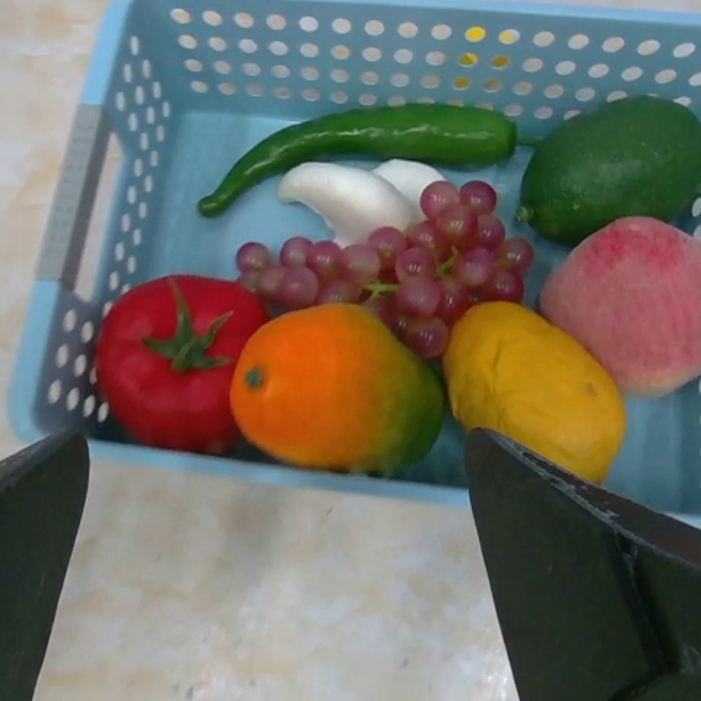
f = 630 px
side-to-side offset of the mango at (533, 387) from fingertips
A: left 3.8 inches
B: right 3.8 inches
B

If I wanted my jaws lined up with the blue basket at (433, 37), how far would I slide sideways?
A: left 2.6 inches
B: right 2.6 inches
B

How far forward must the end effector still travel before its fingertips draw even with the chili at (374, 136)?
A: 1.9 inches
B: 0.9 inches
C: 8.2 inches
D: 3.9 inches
C

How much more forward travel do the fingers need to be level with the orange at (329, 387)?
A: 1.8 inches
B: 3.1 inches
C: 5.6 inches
A

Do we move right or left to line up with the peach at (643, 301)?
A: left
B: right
B

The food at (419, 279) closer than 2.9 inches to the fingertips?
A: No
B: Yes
A

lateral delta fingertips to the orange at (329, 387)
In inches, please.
Right 0.6 inches

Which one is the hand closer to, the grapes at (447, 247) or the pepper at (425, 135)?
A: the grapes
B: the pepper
A

